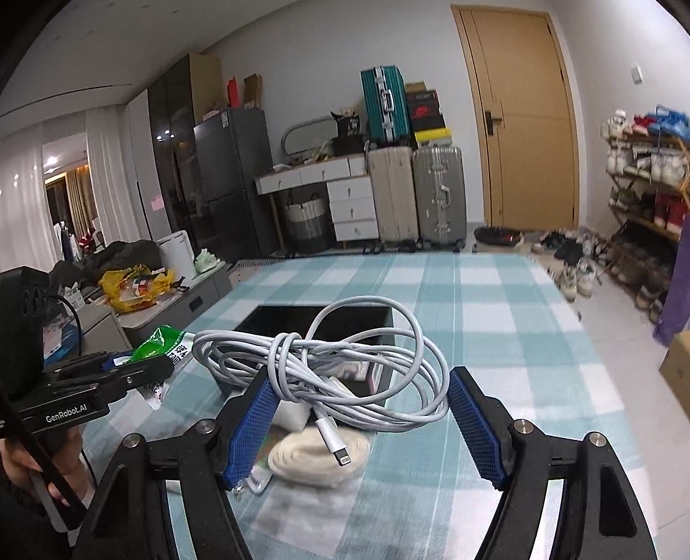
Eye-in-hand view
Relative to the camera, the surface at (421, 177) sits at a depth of 1.78 m.
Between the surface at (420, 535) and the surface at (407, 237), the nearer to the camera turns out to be the surface at (420, 535).
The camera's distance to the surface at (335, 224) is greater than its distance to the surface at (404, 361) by 2.02 m.
